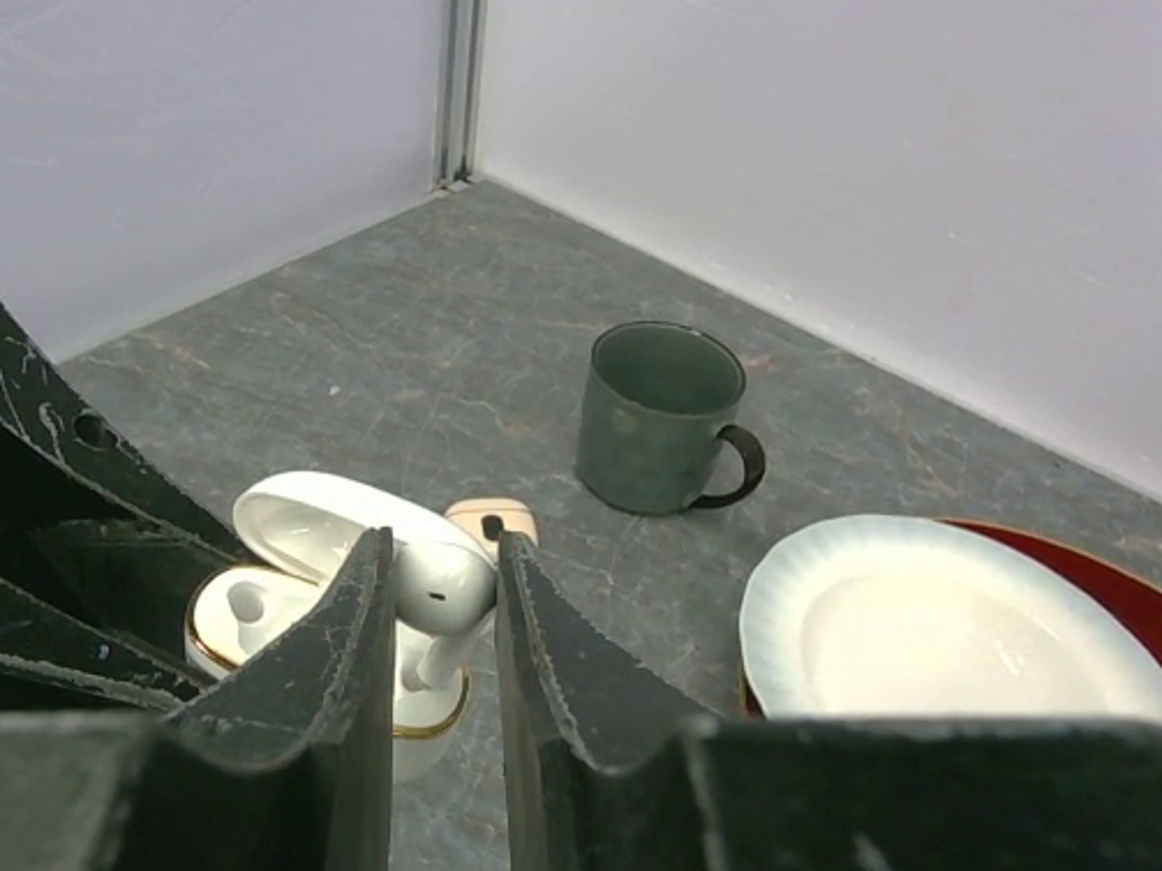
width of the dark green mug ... 8.6 cm
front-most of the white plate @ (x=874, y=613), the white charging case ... the white charging case
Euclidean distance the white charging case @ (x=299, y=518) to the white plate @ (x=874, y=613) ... 40.4 cm
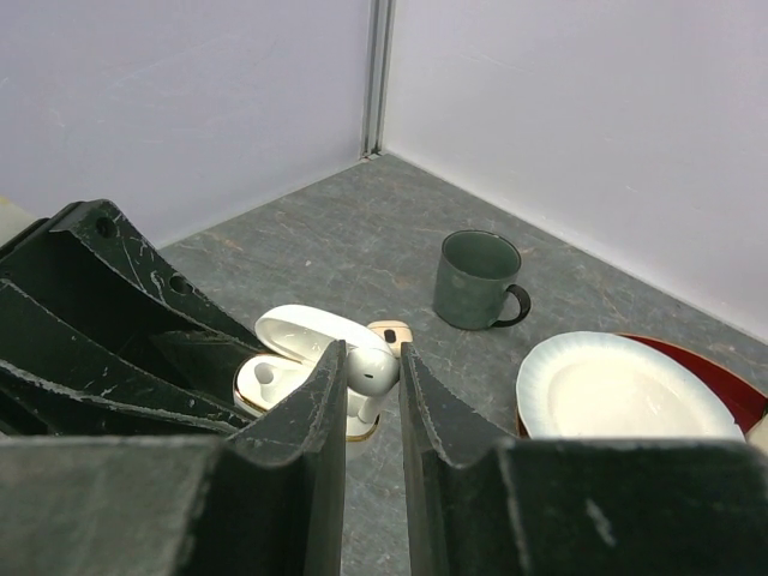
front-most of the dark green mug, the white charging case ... the white charging case
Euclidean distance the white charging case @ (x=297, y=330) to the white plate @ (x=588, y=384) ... 40.6 cm
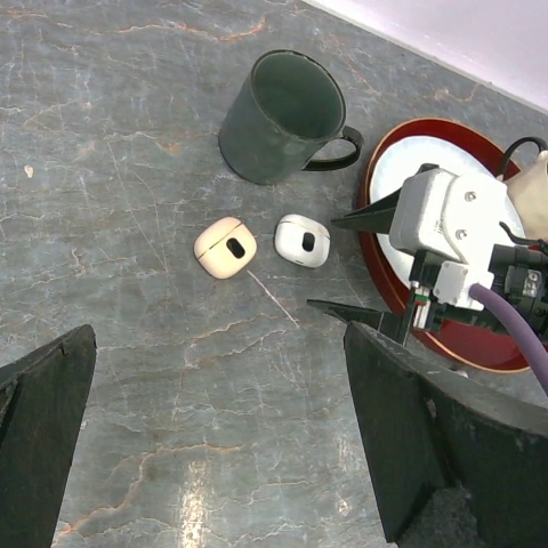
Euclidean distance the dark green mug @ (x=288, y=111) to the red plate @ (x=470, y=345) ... 31.0 cm
